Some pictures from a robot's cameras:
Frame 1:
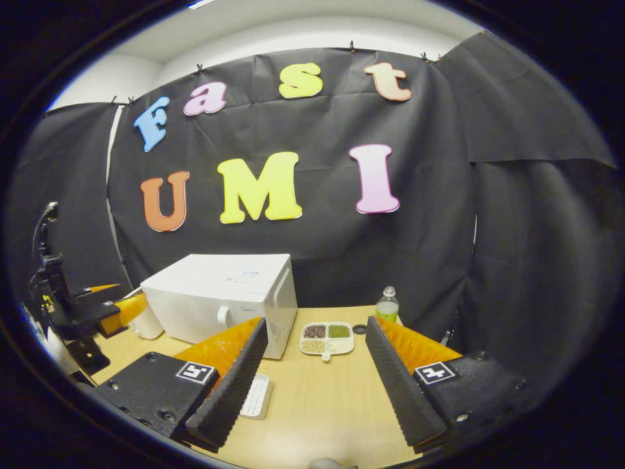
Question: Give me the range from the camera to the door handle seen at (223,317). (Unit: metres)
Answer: 0.406 meters

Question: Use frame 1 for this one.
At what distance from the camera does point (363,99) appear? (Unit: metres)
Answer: 0.707 meters

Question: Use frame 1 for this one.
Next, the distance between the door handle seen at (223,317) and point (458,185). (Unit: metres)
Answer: 0.980 meters

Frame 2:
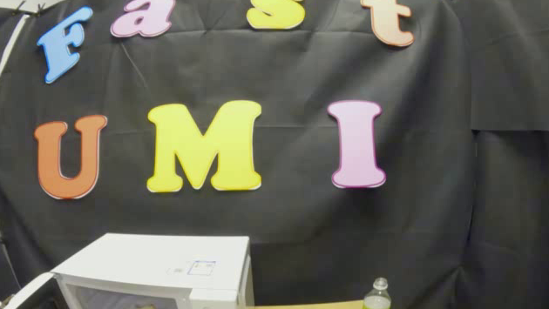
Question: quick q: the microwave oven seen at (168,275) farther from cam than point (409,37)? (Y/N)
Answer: N

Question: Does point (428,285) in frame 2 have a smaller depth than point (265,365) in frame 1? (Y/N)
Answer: N

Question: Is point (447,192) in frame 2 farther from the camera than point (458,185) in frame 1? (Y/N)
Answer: Y

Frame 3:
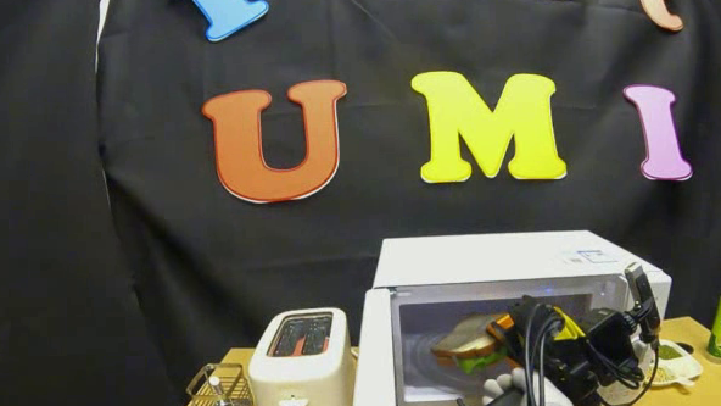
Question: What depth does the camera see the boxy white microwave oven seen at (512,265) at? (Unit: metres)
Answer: 0.488 meters

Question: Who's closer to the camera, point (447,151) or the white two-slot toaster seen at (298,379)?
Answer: the white two-slot toaster seen at (298,379)

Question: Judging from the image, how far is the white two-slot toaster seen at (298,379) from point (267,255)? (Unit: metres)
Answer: 0.441 meters

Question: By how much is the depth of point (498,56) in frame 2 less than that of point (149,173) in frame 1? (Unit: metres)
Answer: 0.114 meters

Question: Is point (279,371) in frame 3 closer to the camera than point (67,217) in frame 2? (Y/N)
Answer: Y

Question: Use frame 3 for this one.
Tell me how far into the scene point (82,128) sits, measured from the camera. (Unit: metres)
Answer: 0.691 meters

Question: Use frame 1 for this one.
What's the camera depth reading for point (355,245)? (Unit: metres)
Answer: 0.819 meters

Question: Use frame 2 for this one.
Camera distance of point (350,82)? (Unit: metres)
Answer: 0.881 meters

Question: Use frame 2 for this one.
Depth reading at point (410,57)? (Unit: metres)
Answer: 0.869 meters

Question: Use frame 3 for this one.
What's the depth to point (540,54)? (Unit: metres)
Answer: 0.813 meters

